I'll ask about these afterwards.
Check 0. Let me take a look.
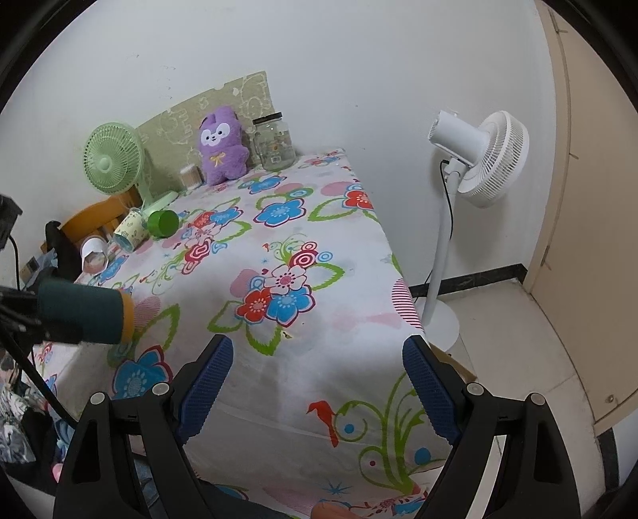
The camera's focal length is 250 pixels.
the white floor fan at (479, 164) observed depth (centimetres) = 47.1
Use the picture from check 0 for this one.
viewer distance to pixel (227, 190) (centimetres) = 52.9
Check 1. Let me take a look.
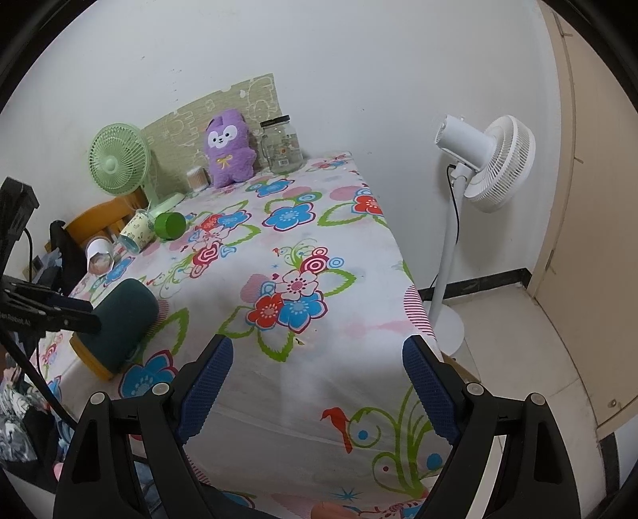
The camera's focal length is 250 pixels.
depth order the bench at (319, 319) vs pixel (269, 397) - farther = bench at (319, 319)
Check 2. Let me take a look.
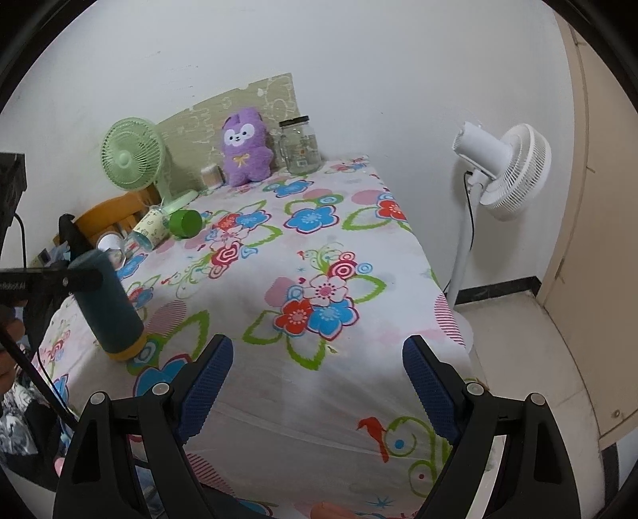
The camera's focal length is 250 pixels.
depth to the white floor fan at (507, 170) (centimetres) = 42.7
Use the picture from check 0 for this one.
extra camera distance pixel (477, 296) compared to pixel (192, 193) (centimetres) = 38.7
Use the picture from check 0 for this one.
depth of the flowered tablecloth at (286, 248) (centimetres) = 26.8
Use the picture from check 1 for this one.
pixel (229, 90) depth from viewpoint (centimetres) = 52.8
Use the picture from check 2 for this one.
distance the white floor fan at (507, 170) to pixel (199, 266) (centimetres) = 68.0
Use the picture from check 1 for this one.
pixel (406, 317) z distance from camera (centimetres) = 17.1
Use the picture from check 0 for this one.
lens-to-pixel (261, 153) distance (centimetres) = 53.2
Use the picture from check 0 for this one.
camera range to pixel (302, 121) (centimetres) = 60.4
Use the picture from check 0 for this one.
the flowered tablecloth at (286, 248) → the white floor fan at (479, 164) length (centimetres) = 54.0
